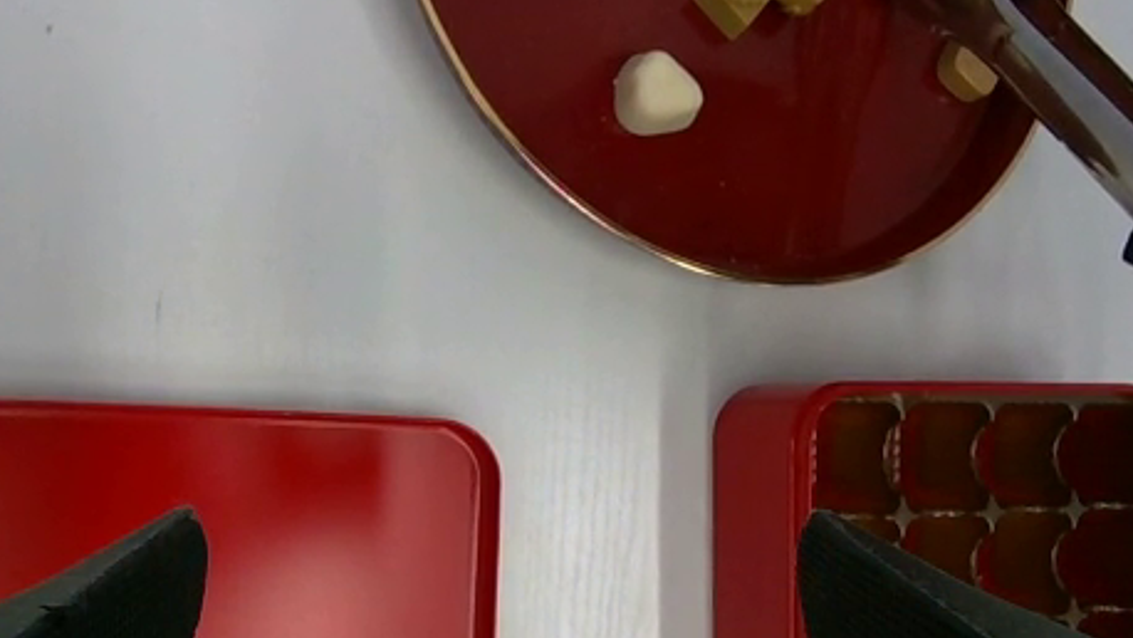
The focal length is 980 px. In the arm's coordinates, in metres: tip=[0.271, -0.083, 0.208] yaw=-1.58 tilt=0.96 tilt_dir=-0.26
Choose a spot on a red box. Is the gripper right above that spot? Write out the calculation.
Red box: pixel (1032, 490)
Spot straight below the gripper: (319, 492)
Offset right in the picture ~ 0.272 m
Offset up in the picture ~ -0.002 m
Picture right, in the arm's axes = (cos(yaw), sin(yaw)) = (cos(-1.58), sin(-1.58)) = (-0.009, -1.000)
Picture up, in the arm's axes = (-sin(yaw), cos(yaw)) = (1.000, -0.009)
Move = offset right * picture right + offset up * picture up = 0.272 * (-0.009, -1.000) + (-0.002) * (1.000, -0.009) = (-0.004, -0.272) m
Target = tip + move = (0.271, -0.083) + (-0.004, -0.272) = (0.267, -0.355) m
Distance to move = sqrt((-0.004)**2 + (-0.272)**2) = 0.272 m
Lined up (within 0.02 m)? 0.272 >= 0.02, so no
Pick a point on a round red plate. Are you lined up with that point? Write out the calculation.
Round red plate: pixel (829, 161)
Spot straight below the gripper: (319, 492)
Offset right in the picture ~ 0.204 m
Offset up in the picture ~ 0.132 m
Picture right, in the arm's axes = (cos(yaw), sin(yaw)) = (cos(-1.58), sin(-1.58)) = (-0.009, -1.000)
Picture up, in the arm's axes = (-sin(yaw), cos(yaw)) = (1.000, -0.009)
Move = offset right * picture right + offset up * picture up = 0.204 * (-0.009, -1.000) + 0.132 * (1.000, -0.009) = (0.130, -0.205) m
Target = tip + move = (0.271, -0.083) + (0.130, -0.205) = (0.401, -0.288) m
Distance to move = sqrt(0.130**2 + (-0.205)**2) = 0.243 m
Lined up (within 0.02 m)? 0.243 >= 0.02, so no
